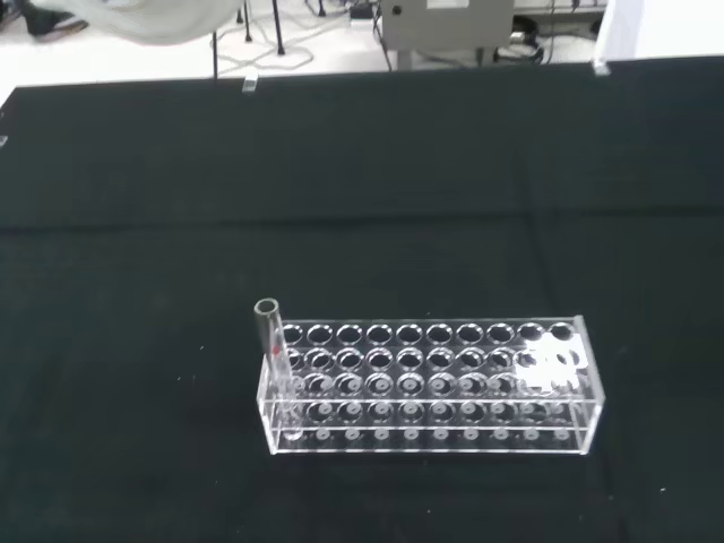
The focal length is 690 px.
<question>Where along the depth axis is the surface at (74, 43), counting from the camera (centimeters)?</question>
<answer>~272.5 cm</answer>
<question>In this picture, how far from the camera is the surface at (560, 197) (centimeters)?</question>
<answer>~77.9 cm</answer>
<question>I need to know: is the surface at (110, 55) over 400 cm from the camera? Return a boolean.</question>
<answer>False</answer>
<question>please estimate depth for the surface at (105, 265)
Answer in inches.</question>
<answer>~28.5 in</answer>
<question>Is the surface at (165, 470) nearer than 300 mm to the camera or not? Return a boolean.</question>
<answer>False</answer>
